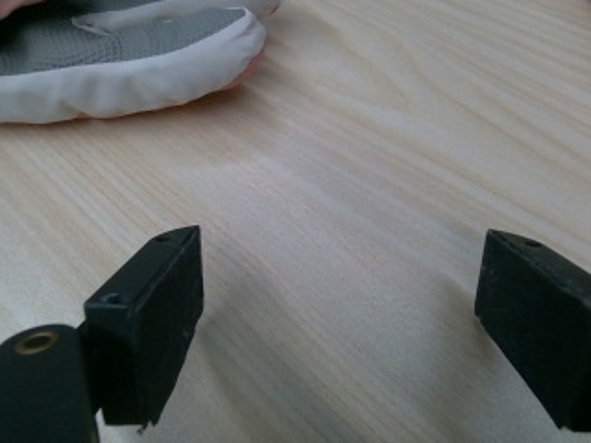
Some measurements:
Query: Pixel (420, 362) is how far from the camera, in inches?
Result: 4.0
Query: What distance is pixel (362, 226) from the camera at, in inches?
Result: 4.7
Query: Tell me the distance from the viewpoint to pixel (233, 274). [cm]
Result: 11.4
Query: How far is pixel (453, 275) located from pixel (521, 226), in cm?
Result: 2.8
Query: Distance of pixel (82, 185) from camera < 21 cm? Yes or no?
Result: Yes.
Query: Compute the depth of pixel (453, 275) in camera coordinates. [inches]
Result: 4.4
